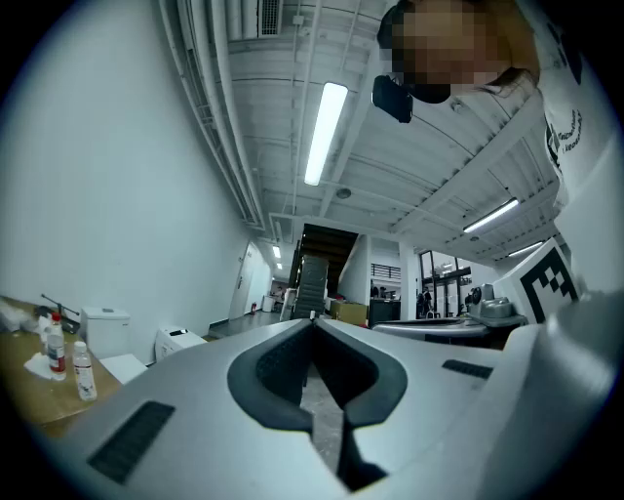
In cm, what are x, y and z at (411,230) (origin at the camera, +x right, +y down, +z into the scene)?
(217.1, -36.5, 273.3)

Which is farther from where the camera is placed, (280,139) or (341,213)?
(341,213)

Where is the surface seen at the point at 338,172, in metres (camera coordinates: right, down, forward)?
(0.361, -0.925, 1.660)

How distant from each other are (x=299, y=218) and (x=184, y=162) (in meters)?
1.91

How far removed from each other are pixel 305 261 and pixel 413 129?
243.8 cm

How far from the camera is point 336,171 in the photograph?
165.0cm

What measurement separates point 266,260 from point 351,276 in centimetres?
249.6

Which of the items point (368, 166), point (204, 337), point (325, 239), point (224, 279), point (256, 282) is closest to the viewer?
point (368, 166)

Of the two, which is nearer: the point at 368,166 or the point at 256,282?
the point at 368,166

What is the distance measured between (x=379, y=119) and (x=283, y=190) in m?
1.73

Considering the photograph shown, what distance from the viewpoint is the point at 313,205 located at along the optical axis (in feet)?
8.69

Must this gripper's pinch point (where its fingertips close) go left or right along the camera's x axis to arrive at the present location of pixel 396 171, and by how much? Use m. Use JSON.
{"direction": "right", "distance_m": 1.123}

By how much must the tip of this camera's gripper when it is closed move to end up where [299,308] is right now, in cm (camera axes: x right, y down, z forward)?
(-16.7, 96.8, 229.0)

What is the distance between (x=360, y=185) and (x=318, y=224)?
1110 mm

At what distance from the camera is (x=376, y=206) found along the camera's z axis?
2372mm

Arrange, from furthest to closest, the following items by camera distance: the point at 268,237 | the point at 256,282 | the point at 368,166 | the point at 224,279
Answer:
1. the point at 256,282
2. the point at 268,237
3. the point at 224,279
4. the point at 368,166

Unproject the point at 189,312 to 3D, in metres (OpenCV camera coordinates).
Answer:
(-1.595, 0.853, 1.557)

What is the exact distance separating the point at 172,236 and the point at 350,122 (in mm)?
2078

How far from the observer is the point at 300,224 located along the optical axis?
2.96m

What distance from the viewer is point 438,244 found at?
2932mm

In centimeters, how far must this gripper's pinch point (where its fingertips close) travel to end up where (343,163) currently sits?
178.9

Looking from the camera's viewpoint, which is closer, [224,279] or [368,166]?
[368,166]

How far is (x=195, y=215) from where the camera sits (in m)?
1.49

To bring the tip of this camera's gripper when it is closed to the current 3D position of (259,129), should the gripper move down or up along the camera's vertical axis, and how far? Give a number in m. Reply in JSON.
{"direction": "up", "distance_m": 1.414}

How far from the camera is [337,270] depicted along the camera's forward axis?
368.6cm

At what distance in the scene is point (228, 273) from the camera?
264.0cm

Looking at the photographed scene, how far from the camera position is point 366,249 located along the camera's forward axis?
112.94 inches
